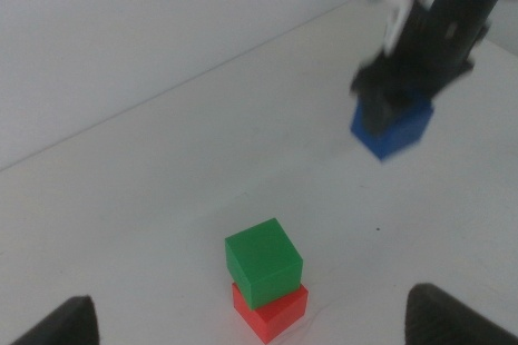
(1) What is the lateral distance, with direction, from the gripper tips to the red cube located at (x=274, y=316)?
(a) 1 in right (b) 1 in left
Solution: a
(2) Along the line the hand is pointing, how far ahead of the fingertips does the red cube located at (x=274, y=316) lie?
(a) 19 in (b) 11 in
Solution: b
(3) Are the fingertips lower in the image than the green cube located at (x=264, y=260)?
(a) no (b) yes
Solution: b
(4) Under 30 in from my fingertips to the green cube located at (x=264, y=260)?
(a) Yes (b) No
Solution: a
